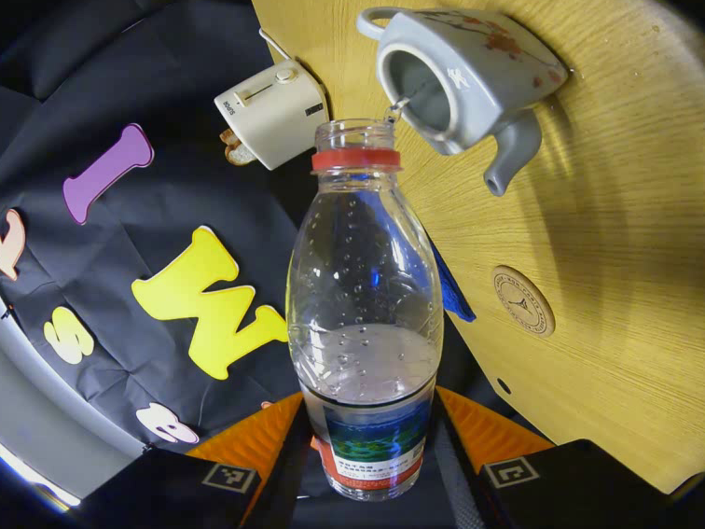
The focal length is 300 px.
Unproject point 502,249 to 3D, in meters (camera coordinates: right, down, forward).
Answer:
(0.160, -0.019, 0.291)

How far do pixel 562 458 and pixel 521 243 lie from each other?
0.765 feet

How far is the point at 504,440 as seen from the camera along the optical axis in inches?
3.20

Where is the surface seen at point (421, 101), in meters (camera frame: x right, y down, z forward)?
(0.030, -0.084, 0.114)

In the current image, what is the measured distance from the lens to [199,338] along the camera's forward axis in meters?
0.65

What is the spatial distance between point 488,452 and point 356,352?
0.06 meters

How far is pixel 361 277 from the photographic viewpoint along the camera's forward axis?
9.0 cm

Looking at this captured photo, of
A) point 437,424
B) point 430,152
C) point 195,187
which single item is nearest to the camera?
point 437,424

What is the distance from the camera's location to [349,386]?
9.1cm

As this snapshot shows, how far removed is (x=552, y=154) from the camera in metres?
0.15

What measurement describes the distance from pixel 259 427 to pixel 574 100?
0.23m

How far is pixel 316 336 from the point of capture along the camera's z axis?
0.308 feet

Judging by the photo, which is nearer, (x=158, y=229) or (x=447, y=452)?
(x=447, y=452)

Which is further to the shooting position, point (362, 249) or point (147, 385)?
point (147, 385)

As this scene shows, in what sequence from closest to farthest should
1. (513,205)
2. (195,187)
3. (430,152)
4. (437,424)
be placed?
(437,424) < (513,205) < (430,152) < (195,187)

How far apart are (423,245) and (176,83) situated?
76.3cm

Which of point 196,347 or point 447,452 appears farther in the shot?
point 196,347

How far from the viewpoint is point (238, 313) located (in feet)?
2.10

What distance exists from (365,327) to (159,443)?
1.24 m

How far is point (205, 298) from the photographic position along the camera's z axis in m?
0.63

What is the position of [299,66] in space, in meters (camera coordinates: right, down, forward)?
(-0.088, -0.346, 0.361)

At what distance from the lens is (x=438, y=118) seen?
0.370 feet
